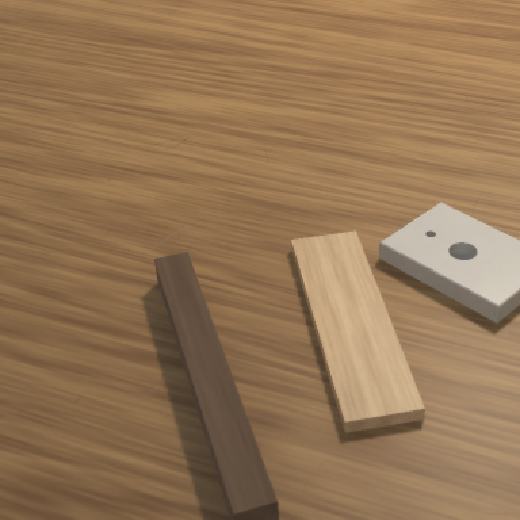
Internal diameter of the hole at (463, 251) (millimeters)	12
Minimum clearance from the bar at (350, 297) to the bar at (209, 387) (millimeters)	32
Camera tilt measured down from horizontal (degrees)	37
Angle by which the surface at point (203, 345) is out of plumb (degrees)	90
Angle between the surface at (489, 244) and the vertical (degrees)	90
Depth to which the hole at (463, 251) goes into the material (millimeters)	6
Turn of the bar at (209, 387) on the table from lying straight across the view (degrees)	75
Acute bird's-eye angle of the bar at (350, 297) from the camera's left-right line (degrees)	82
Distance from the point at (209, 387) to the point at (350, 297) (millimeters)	75
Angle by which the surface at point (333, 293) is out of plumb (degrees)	90
